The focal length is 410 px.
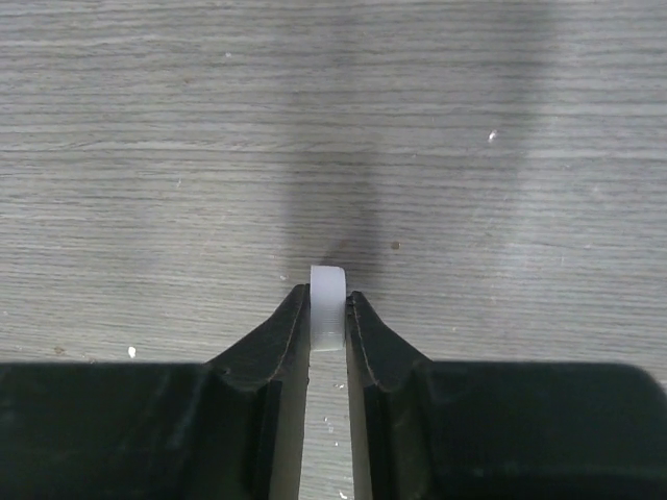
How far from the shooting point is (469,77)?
131 mm

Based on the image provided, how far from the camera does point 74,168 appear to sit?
6.21 inches

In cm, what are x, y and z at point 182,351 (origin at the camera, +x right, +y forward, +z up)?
(-6.7, 17.9, -4.5)

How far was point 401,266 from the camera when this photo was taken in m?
0.154

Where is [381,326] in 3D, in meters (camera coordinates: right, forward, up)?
(0.012, 0.106, -0.020)

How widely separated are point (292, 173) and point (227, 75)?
1.56 inches

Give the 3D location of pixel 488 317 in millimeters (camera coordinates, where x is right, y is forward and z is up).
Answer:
(59, 156, -26)

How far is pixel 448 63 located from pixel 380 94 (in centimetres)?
2.3

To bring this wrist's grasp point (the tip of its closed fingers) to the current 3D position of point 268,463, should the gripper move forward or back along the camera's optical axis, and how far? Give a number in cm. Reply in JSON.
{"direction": "back", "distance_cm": 8.7}

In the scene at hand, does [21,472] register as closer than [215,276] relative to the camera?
Yes

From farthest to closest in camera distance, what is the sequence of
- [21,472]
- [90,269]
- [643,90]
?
[90,269] > [643,90] > [21,472]

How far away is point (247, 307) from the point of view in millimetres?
168

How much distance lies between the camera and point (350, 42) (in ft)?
0.432

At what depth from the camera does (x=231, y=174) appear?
151mm

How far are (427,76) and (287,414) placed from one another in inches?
4.36

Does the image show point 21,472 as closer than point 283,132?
Yes

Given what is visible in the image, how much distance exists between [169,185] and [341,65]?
7.8cm

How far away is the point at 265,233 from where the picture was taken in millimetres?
157

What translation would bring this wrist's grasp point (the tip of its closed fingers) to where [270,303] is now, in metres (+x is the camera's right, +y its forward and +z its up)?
(-0.023, 0.016, -0.004)

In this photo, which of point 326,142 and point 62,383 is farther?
point 326,142

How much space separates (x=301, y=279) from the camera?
16.1cm

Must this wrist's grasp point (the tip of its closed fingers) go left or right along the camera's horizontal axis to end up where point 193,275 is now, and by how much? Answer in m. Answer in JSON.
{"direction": "left", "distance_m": 0.055}

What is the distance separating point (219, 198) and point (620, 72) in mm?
140

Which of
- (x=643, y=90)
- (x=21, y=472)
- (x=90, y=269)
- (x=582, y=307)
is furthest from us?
(x=90, y=269)

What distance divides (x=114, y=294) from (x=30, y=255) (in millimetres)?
39

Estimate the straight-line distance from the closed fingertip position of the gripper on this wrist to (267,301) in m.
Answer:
0.030

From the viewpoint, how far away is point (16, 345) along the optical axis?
0.190 meters
